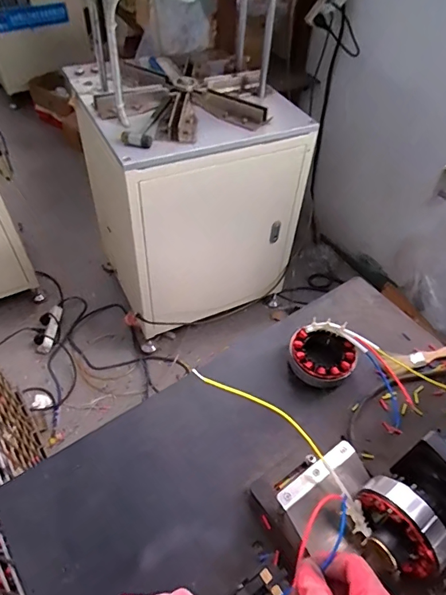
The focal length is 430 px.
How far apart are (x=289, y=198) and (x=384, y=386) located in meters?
0.83

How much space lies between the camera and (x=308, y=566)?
33.6cm

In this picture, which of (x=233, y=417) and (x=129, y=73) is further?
(x=129, y=73)

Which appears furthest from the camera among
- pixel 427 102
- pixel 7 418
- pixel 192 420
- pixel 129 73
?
pixel 427 102

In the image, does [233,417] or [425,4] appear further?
[425,4]

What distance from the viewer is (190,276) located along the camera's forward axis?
1.34 metres

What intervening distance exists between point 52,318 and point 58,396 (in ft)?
1.02

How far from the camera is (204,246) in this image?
4.206ft

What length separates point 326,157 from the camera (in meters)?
1.83

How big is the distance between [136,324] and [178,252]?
1.532 ft

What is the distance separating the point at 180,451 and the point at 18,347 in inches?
47.78

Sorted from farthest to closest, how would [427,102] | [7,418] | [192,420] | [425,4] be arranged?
1. [427,102]
2. [425,4]
3. [7,418]
4. [192,420]

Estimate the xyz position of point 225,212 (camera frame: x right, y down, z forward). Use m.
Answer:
(0.007, -0.242, 1.228)

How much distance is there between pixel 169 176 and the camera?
1.06m

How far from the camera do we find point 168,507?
47.9 centimetres

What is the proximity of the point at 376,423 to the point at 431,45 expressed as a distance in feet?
5.08

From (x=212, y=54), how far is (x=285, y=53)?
0.26 metres

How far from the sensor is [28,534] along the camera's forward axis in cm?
44.4

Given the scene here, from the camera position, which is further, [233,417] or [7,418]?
[7,418]

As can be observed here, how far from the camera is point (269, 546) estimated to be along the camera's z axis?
1.491 feet

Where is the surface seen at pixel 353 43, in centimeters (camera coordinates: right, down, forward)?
(44.1, -86.0, 145.2)

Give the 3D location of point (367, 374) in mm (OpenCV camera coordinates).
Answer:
(193, 103, 576)

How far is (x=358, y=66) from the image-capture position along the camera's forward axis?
1.58m
